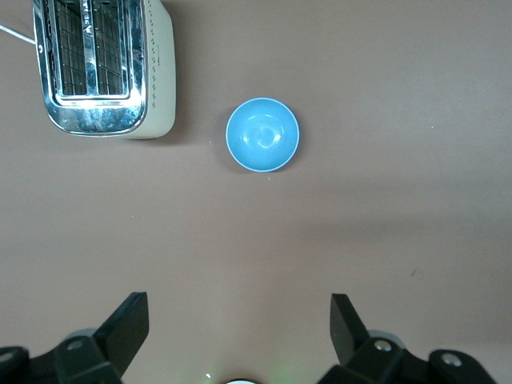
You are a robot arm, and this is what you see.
9 in: is the blue bowl near (262, 131) wider than that?
Answer:
no
